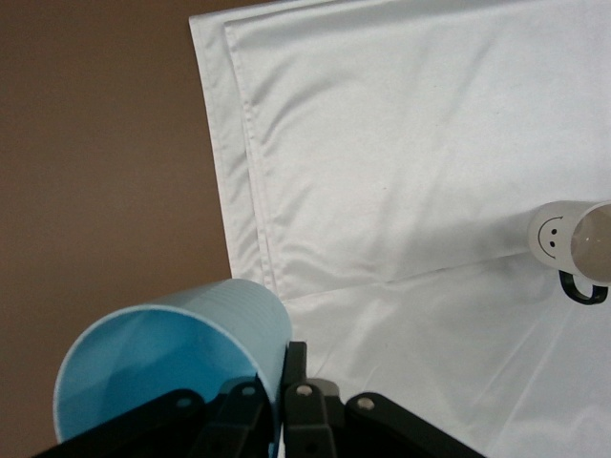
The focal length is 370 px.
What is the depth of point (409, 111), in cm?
46.8
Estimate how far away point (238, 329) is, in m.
0.127
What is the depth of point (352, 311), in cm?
50.1
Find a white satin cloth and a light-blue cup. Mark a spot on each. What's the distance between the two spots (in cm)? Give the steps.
White satin cloth: pixel (393, 137), depth ≈ 47.2 cm
Light-blue cup: pixel (196, 339), depth ≈ 20.7 cm
Gap across the image ≈ 25.0 cm
Depth gap = 47.2 - 20.7 = 26.5 cm
Distance = √(gap across the image² + depth gap²) = √(25.0² + 26.5²) = 36.4 cm
